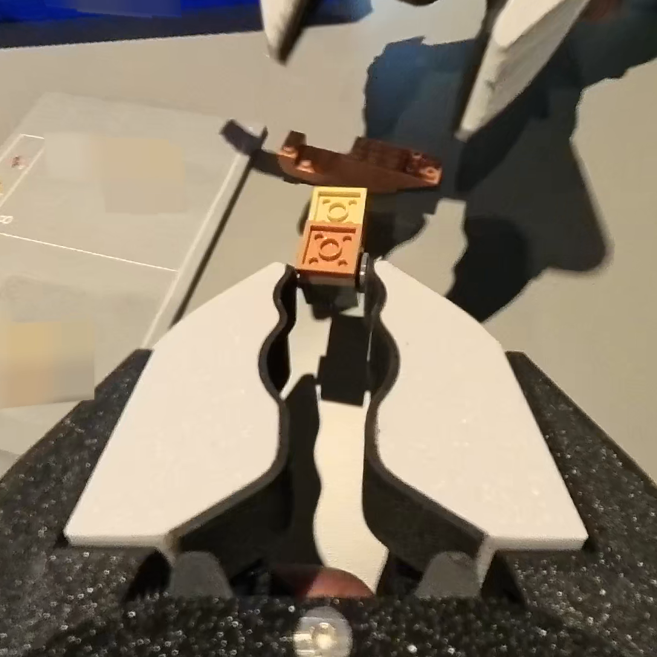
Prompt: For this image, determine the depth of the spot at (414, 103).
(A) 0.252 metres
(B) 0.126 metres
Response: A

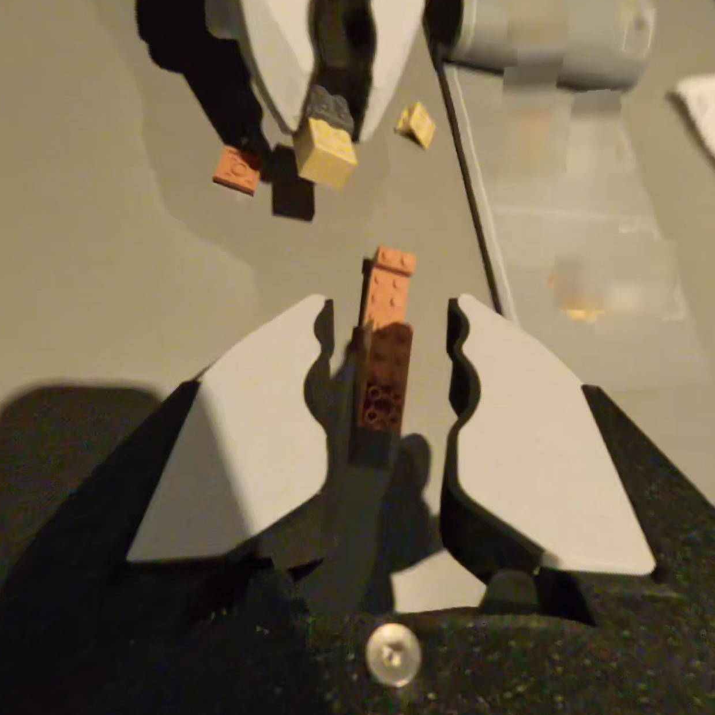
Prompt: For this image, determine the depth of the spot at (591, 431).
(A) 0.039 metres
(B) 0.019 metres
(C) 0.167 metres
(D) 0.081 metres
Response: D

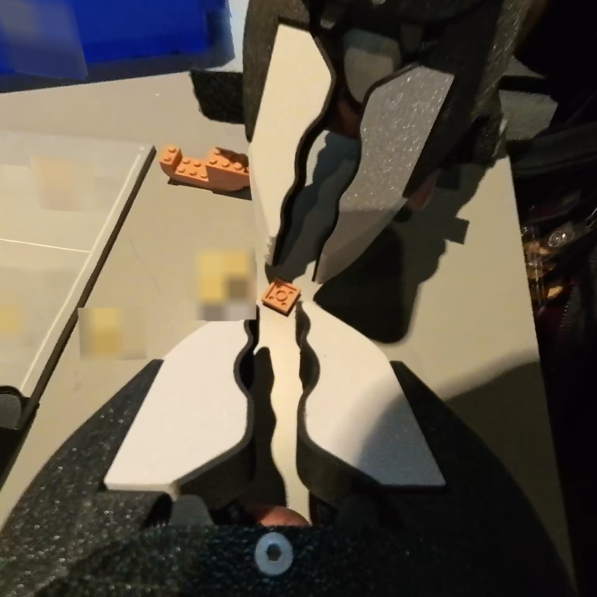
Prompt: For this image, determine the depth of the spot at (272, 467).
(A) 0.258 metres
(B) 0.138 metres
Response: B

